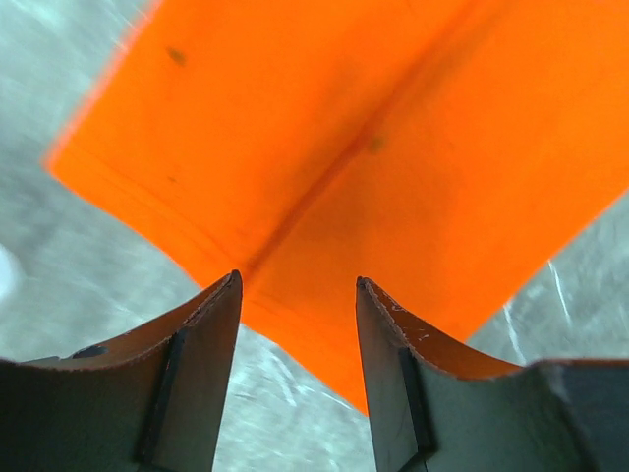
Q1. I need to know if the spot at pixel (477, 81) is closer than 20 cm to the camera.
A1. yep

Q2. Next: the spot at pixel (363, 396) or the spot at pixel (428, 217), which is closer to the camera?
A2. spot at pixel (428, 217)

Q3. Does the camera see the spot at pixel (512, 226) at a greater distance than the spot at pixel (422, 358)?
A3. yep

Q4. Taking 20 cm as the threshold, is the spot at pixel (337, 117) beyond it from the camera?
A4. nope

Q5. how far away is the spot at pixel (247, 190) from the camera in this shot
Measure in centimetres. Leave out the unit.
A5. 18.3

